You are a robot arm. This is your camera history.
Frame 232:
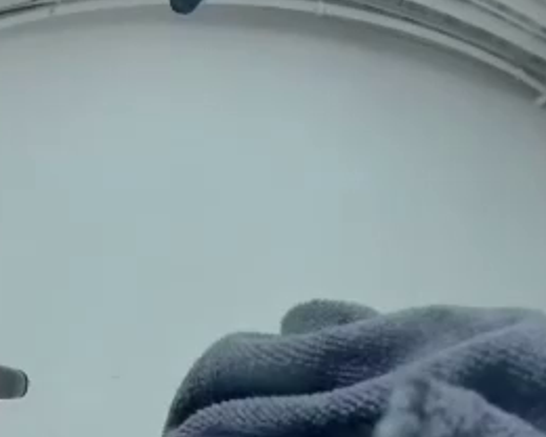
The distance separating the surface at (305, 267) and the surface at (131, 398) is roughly 0.65 m.
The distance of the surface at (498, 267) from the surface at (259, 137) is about 1.07 m.
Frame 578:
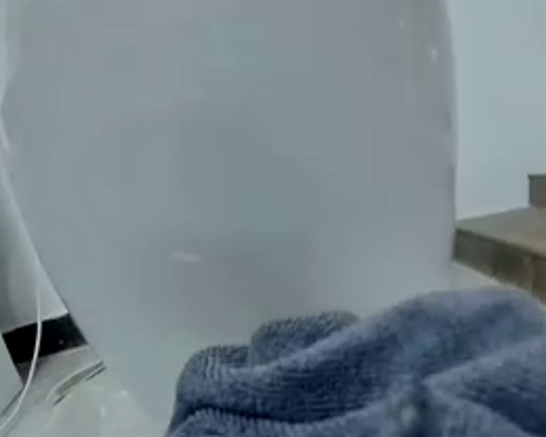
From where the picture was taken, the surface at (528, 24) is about 0.72 m away.
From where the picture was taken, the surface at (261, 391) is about 0.09 m away.
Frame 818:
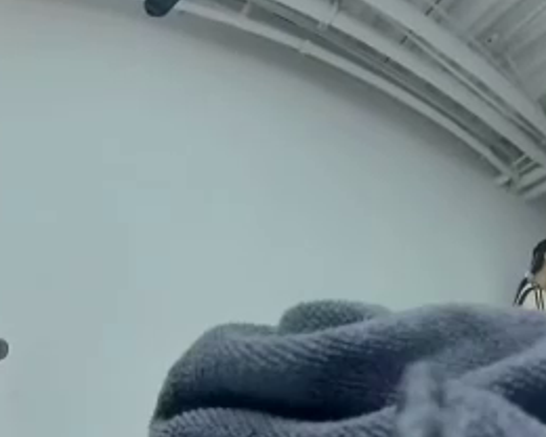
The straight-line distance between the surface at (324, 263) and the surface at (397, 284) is 0.33 m.
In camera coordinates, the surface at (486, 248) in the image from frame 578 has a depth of 0.61 m.
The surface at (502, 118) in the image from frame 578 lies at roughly 0.76 m from the camera.
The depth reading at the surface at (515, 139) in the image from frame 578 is 0.76 m.
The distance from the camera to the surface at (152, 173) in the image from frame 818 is 1.11 m.
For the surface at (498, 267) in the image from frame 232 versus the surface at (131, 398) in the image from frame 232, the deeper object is the surface at (498, 267) in the image from frame 232.
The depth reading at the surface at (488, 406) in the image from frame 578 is 0.06 m.
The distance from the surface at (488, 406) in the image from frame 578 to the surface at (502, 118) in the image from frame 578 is 0.98 m.
